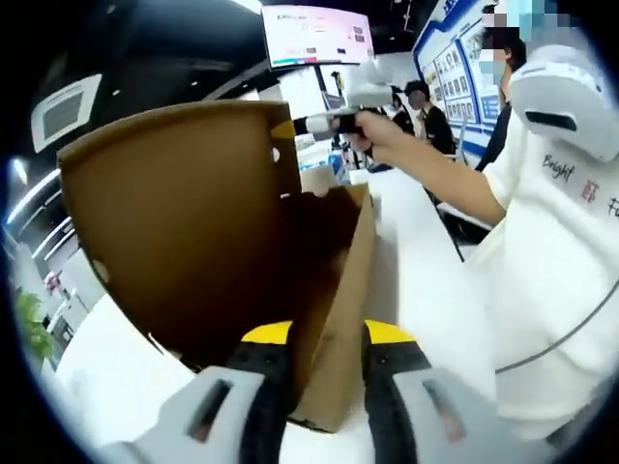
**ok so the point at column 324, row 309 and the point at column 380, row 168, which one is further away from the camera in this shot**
the point at column 380, row 168

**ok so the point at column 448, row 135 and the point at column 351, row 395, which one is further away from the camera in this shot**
the point at column 448, row 135

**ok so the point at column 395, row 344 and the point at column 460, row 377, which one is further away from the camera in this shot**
the point at column 460, row 377

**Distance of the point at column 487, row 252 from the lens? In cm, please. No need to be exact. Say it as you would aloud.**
twenty-two centimetres

